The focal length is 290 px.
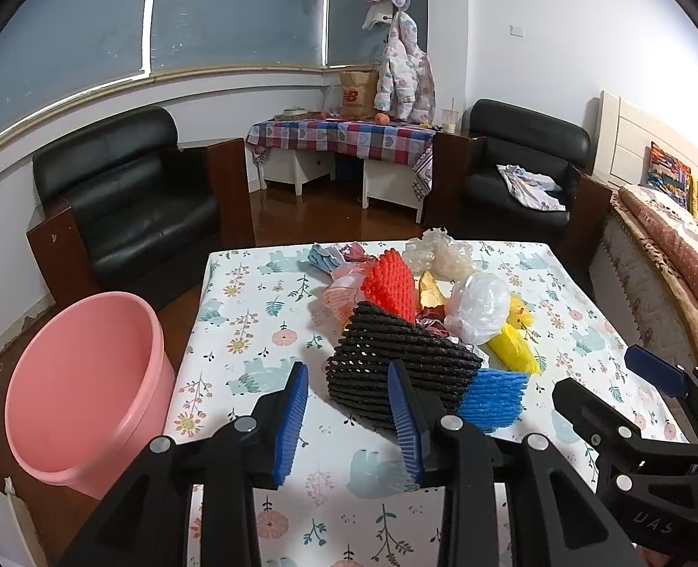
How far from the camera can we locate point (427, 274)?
1.015 ft

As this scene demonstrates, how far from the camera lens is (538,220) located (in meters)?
1.081

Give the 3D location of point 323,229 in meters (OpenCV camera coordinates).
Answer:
(-0.139, -0.291, 1.554)

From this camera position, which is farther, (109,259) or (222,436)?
(109,259)

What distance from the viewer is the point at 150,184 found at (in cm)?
109.8

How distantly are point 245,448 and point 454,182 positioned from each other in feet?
4.740

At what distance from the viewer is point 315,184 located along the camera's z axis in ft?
7.146

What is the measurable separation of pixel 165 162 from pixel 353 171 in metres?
1.439

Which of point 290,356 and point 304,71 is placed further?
point 304,71

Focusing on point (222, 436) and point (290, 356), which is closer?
point (222, 436)

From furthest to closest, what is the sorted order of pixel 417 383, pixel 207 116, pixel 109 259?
pixel 207 116, pixel 109 259, pixel 417 383

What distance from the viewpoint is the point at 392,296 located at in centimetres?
23.0

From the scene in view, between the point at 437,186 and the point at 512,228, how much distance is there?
42.5 cm

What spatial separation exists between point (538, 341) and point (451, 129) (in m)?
1.322

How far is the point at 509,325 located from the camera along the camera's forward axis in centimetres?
25.3

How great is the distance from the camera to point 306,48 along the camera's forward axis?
71.88 inches

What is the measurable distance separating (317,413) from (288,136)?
1.882 metres

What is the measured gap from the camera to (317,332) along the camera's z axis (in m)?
0.274

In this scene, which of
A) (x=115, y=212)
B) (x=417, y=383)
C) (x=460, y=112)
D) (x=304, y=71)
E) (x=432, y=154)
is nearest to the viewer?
(x=417, y=383)

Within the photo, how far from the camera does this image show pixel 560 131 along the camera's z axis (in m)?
1.237

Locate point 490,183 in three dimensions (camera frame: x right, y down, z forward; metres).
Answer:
(0.671, -0.481, 1.216)

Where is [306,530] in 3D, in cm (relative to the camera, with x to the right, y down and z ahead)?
(-2.7, 15.2, 13.0)

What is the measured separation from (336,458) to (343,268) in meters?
0.178
